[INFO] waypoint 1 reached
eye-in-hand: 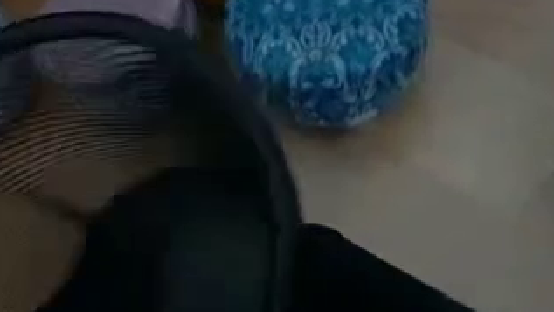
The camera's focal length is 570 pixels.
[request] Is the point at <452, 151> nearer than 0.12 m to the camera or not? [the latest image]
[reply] no
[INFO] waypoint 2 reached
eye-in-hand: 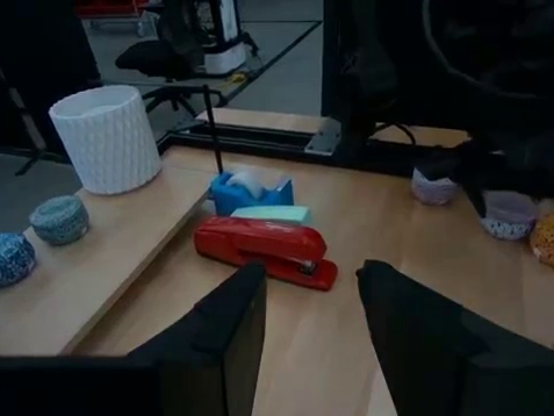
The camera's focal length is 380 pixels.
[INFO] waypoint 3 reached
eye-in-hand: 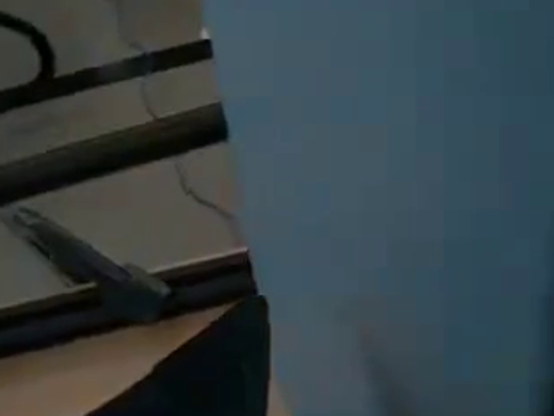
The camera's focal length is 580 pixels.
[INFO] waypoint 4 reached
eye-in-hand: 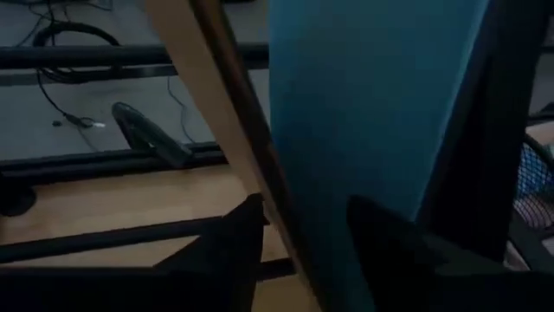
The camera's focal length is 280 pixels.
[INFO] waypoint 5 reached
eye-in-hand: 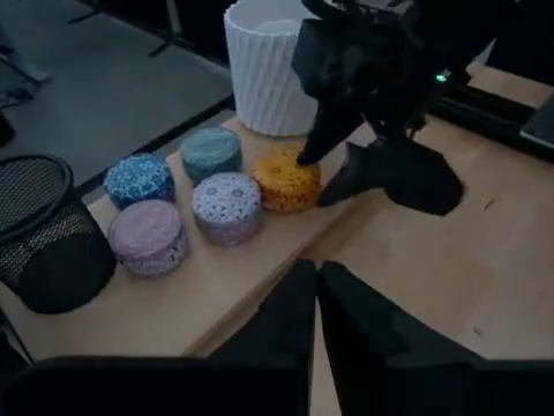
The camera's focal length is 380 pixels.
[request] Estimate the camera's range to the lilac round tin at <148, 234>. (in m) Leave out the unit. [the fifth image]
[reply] 0.312
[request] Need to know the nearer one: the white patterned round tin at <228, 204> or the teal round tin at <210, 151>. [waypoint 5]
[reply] white patterned round tin
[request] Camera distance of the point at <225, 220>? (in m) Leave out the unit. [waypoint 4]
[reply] 0.081
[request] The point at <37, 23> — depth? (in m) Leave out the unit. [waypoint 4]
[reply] 1.554
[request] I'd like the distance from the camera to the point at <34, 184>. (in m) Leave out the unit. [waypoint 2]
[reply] 2.263
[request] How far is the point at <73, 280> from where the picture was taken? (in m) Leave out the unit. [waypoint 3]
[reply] 0.312
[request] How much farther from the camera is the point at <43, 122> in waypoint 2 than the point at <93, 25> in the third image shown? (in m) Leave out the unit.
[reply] 0.622
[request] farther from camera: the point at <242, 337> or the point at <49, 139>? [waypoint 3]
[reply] point at <49, 139>
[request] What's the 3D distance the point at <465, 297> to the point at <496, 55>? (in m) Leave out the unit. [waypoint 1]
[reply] 0.083
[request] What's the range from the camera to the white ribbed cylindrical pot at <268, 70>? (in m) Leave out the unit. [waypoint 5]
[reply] 0.382
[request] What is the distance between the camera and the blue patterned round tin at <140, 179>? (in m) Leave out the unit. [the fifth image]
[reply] 0.351
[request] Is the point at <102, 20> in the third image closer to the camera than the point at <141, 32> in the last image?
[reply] yes
